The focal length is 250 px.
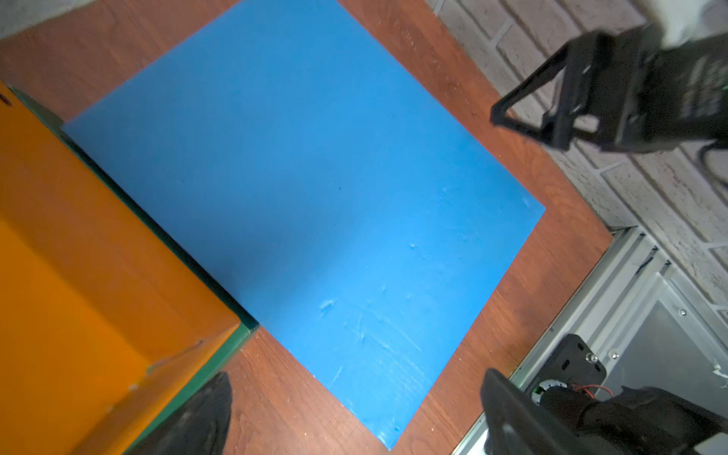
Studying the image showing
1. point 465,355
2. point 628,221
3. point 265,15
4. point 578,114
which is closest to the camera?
point 578,114

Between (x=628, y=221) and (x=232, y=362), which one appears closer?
(x=232, y=362)

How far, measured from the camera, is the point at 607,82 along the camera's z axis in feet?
0.579

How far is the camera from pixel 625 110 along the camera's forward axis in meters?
0.170

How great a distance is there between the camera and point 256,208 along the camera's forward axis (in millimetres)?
198

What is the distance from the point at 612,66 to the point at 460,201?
0.128m

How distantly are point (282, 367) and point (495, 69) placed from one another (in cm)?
53.5

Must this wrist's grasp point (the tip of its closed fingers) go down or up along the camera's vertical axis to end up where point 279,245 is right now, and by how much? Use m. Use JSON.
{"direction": "up", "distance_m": 0.041}

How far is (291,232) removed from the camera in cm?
19.9

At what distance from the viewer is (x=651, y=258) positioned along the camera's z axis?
407 mm

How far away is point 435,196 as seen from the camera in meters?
0.226

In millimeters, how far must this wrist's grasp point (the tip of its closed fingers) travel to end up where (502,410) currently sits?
48

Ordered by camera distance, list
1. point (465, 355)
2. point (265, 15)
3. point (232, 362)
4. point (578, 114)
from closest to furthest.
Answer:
point (578, 114), point (265, 15), point (232, 362), point (465, 355)

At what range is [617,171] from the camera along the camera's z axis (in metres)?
0.395

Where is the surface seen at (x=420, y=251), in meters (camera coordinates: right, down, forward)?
(0.052, 0.015, 0.215)

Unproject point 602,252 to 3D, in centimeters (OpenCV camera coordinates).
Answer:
(39.3, 3.0, 41.0)

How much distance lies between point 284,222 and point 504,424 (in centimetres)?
17.1

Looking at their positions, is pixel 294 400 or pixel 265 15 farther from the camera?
pixel 294 400

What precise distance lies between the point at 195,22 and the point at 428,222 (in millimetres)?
411

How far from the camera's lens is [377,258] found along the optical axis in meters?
0.208

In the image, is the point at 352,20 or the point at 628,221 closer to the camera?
the point at 352,20

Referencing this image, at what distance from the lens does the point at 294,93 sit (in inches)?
8.70

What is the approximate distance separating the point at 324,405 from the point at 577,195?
19.17 inches

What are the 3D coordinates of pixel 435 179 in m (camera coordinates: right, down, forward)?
(0.069, -0.045, 0.229)

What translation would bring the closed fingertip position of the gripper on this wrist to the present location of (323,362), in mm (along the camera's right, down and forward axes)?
(-27, 39, 92)

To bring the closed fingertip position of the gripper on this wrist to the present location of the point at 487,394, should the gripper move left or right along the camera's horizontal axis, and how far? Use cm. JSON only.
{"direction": "right", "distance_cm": 4.6}

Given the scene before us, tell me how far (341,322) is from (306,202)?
9.2 cm
